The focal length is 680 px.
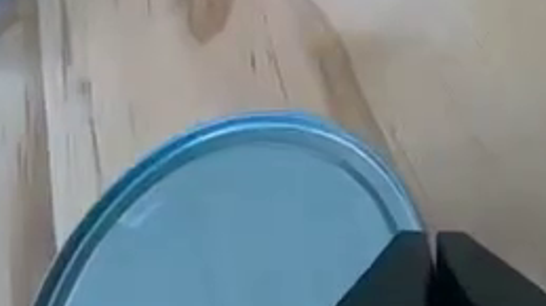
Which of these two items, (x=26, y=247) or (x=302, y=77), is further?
(x=26, y=247)

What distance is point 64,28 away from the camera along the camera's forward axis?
0.858 feet

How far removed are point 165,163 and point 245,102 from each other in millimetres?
43

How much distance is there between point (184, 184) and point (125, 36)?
0.100 metres

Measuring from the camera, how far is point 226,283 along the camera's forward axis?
143mm

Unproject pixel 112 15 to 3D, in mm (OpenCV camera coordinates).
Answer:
(-55, -48, 250)

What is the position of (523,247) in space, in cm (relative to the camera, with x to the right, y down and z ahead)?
(5.1, 2.0, 13.4)

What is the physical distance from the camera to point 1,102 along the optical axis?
258 mm

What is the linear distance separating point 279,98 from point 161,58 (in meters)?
0.053

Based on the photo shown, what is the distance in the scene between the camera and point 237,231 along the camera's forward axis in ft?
0.479

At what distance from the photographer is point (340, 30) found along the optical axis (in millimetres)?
191

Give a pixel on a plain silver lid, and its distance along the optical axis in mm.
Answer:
(224, 269), 144 mm

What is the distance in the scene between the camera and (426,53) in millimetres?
171

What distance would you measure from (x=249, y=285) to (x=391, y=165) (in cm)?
4.5

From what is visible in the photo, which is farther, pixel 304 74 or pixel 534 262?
pixel 304 74

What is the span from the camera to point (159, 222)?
157mm

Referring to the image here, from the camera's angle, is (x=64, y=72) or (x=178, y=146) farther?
(x=64, y=72)

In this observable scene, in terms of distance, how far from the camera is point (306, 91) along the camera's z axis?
186 mm
